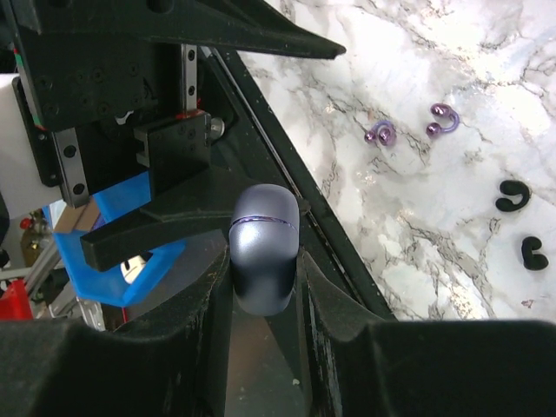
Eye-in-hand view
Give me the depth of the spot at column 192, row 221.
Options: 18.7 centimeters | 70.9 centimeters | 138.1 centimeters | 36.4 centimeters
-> 18.7 centimeters
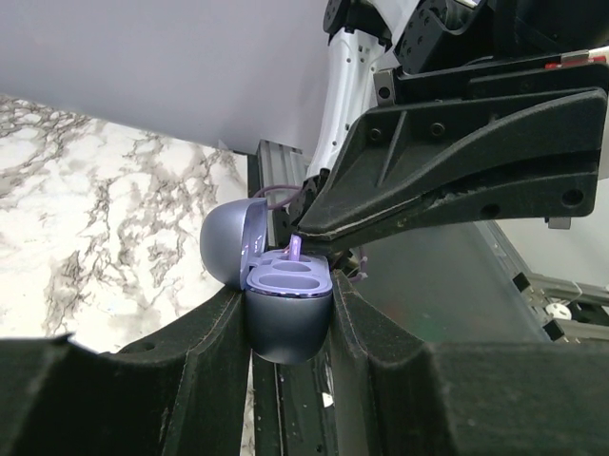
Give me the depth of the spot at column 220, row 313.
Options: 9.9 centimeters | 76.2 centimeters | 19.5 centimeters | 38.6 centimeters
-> 9.9 centimeters
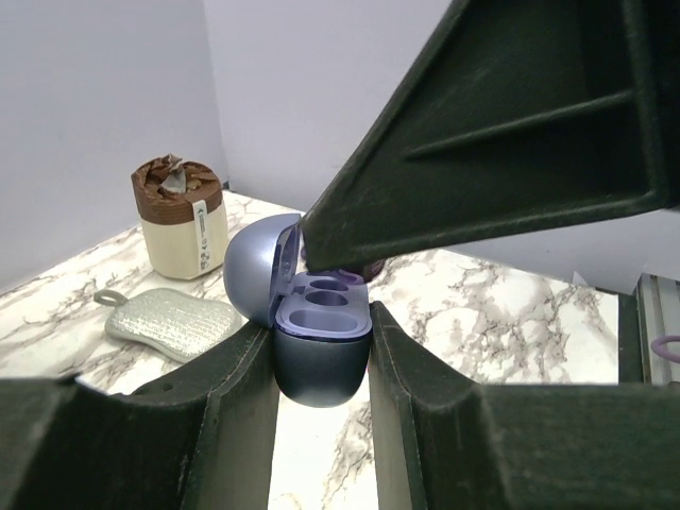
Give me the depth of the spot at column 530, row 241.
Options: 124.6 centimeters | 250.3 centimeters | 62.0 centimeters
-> 62.0 centimeters
